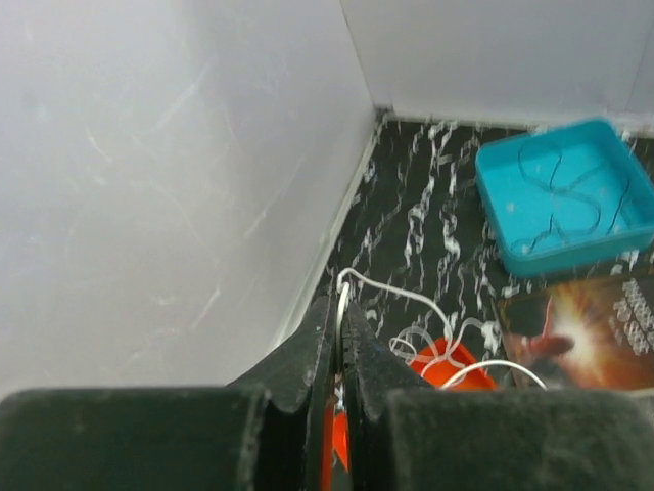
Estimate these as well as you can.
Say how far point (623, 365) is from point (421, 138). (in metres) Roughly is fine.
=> 0.45
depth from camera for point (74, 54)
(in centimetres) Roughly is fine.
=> 34
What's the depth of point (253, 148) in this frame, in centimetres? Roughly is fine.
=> 54
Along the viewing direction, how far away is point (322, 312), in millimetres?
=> 121
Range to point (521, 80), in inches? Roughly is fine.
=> 26
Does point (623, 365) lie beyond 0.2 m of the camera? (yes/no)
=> Yes.
